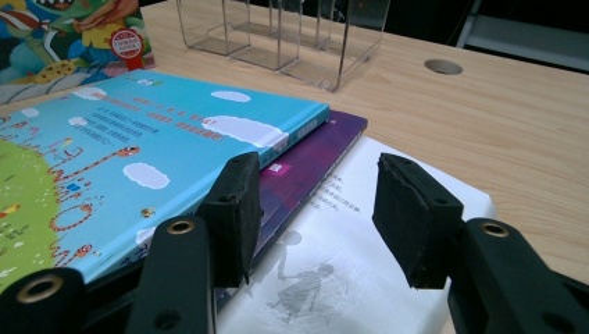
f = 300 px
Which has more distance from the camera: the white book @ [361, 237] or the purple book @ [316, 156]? The purple book.
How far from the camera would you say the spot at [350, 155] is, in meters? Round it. 0.20 m.
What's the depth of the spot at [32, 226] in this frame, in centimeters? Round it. 14 cm.
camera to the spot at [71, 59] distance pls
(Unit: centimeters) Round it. 31 cm.
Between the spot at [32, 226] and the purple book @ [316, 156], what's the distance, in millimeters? 146 mm.
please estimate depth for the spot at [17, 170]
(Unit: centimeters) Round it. 18 cm.
